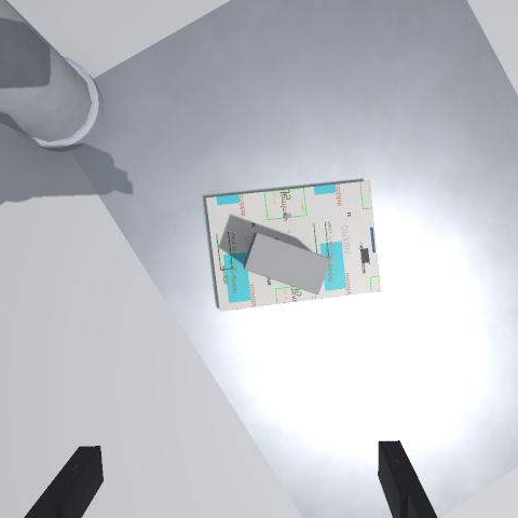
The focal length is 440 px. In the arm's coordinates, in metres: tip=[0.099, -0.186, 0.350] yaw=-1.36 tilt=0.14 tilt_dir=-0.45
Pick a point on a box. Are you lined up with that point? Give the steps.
Box: at (286, 263)
Where the gripper would land: (241, 290)
Gap right in the image ≈ 0.040 m
Gap up in the image ≈ 0.031 m
Image right, in the arm's axes = (cos(yaw), sin(yaw)) = (cos(-1.36), sin(-1.36)) = (0.209, -0.978)
Image up, in the arm's axes = (-sin(yaw), cos(yaw)) = (0.978, 0.209)
Move = gap right * image right + gap up * image up = 0.040 * (0.209, -0.978) + 0.031 * (0.978, 0.209) = (0.039, -0.033) m
New position = tip + move = (0.099, -0.186) + (0.039, -0.033) = (0.138, -0.219) m
Distance to move = sqrt(0.039^2 + (-0.033)^2) = 0.051 m
Lined up (within 0.02 m)? 0.051 >= 0.02, so no
